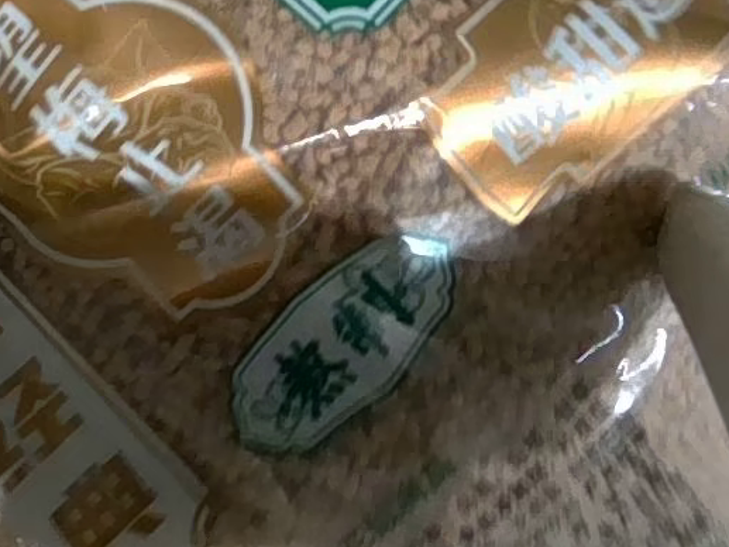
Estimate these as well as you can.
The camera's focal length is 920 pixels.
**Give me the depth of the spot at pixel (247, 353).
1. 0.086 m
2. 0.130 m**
2

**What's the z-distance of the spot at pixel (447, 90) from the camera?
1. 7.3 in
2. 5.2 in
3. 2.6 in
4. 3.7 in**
2

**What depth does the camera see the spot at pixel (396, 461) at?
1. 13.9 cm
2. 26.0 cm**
1

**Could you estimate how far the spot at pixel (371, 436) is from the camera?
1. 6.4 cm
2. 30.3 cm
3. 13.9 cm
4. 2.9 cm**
3

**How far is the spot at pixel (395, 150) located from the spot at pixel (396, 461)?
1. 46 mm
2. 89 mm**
1

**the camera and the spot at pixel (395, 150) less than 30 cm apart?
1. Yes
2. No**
1

